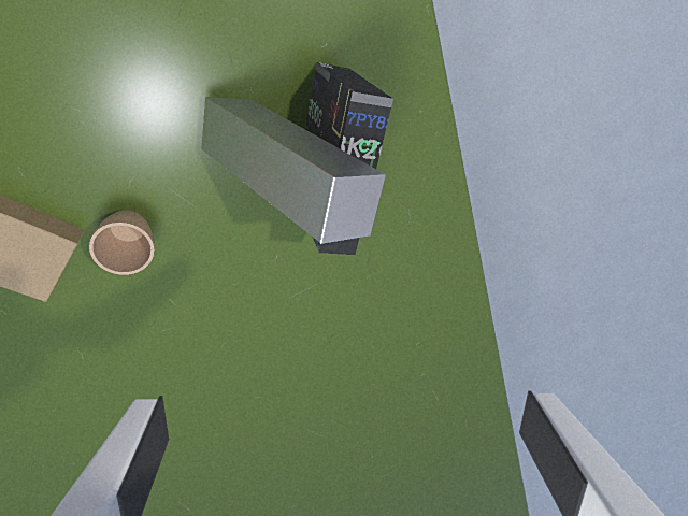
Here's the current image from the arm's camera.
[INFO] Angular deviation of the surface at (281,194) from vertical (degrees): 24 deg
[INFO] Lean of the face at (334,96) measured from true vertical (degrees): 0 deg
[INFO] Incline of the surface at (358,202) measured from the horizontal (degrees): 24 deg
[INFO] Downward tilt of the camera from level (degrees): 56 deg
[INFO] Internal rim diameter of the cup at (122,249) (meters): 0.047 meters
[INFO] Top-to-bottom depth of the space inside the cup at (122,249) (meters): 0.044 meters
